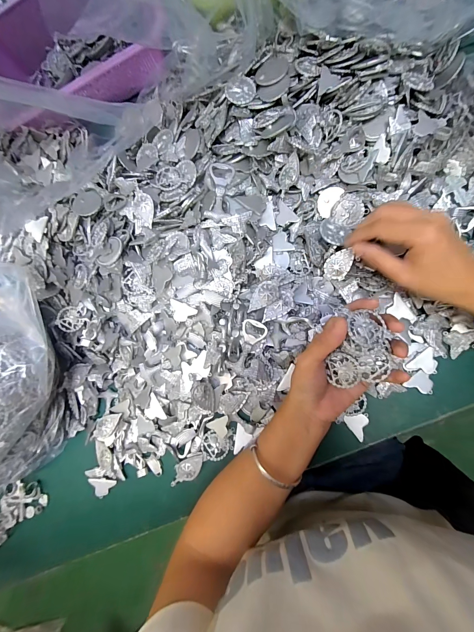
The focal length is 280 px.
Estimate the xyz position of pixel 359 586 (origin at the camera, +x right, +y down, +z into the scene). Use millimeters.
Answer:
(87, 192, 208)

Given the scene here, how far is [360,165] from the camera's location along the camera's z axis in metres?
0.331

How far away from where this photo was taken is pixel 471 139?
307 millimetres

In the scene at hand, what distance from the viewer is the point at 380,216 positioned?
262 mm

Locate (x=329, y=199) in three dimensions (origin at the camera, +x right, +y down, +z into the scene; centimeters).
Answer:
(11.4, -14.6, 34.7)

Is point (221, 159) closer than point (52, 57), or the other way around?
point (221, 159)

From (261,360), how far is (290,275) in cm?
10.6

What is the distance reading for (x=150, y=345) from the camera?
1.142 ft

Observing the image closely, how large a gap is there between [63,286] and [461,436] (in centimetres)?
121.7

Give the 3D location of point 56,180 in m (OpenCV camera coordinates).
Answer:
(-0.261, -0.196, 0.394)

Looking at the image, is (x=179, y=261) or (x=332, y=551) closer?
(x=332, y=551)

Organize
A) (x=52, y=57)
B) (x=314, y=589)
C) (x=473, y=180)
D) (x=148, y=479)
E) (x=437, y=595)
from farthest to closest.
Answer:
(x=52, y=57) > (x=148, y=479) > (x=473, y=180) > (x=314, y=589) > (x=437, y=595)

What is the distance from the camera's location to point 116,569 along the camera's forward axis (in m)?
1.145

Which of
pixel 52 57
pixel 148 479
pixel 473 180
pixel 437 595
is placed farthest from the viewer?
pixel 52 57

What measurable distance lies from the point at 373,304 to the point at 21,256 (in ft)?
1.533

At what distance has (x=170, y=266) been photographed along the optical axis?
32.9 centimetres

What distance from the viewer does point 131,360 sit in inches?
14.75

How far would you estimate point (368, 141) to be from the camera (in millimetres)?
326

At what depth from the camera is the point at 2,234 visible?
0.399 m

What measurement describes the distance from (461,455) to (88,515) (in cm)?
109.0

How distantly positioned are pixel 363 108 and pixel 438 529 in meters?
0.415

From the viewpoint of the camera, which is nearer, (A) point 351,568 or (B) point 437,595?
(B) point 437,595

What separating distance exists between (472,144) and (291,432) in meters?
0.369
